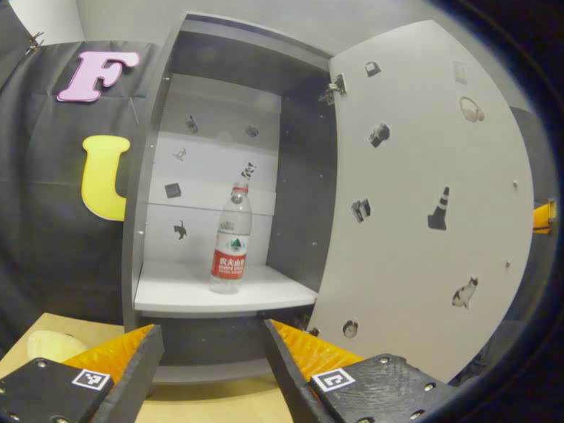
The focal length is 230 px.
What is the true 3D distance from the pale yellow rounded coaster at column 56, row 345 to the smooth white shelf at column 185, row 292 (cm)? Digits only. 35.6
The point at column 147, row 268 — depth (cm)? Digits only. 42.8
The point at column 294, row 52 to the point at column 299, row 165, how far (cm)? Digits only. 30.9
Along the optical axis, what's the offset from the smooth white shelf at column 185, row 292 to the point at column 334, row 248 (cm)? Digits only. 6.3
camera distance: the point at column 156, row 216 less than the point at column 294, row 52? nope
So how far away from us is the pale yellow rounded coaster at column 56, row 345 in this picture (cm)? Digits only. 22.0
